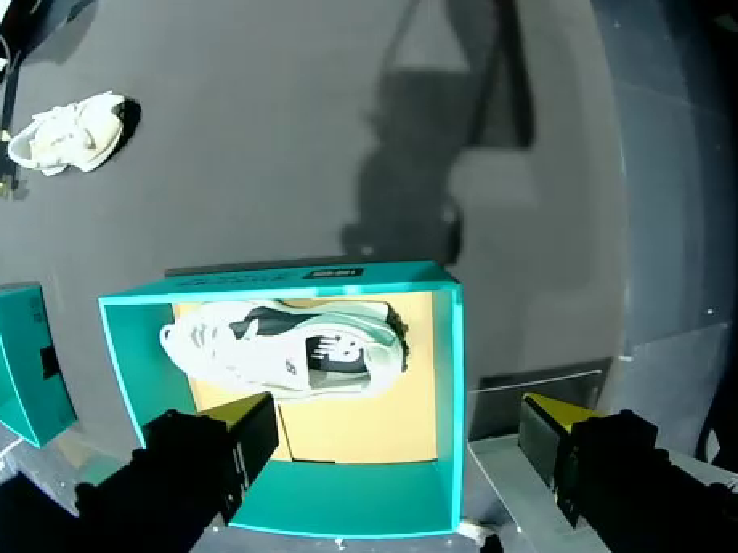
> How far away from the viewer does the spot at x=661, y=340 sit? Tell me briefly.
The spot at x=661, y=340 has a depth from the camera of 1143 millimetres.
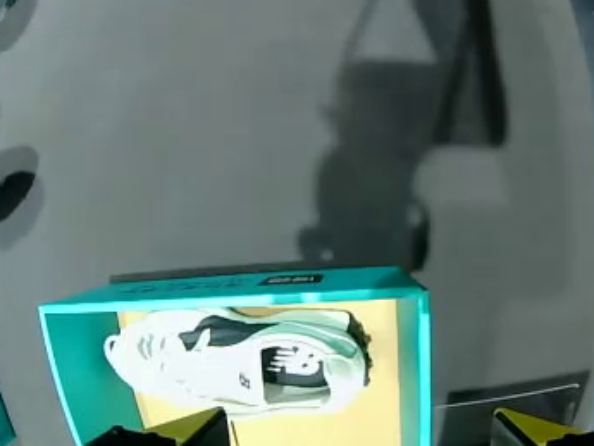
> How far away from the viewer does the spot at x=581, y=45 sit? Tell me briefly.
The spot at x=581, y=45 has a depth from the camera of 351 millimetres.
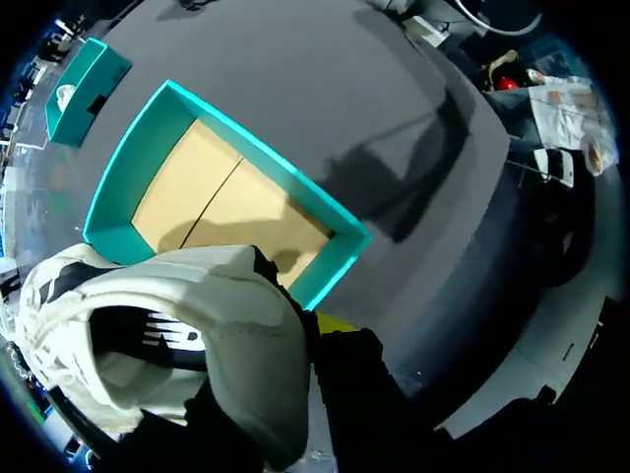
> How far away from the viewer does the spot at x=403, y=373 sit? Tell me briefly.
The spot at x=403, y=373 has a depth from the camera of 1339 millimetres.
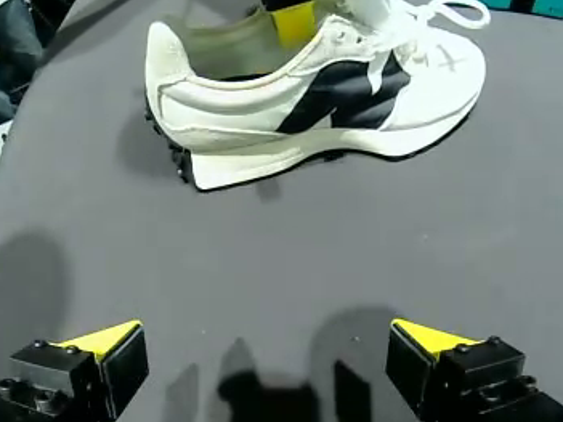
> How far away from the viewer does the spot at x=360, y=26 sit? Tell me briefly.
The spot at x=360, y=26 has a depth from the camera of 181 millimetres.
